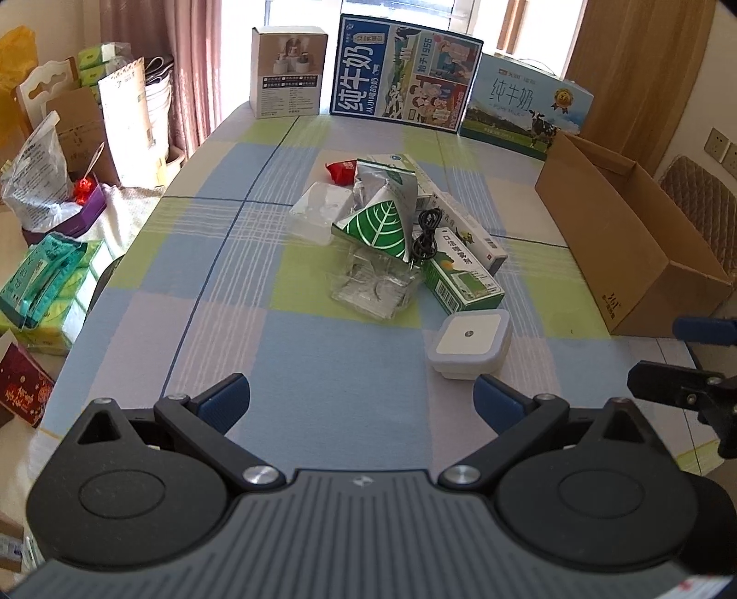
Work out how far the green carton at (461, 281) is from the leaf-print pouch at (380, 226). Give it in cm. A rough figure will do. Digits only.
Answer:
10
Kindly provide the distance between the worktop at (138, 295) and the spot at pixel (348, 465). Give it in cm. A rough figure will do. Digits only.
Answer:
26
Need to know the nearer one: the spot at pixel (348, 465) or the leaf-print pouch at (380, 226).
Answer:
spot at pixel (348, 465)
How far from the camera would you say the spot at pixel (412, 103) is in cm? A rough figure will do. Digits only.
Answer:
63
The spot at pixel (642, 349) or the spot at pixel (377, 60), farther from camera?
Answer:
spot at pixel (377, 60)
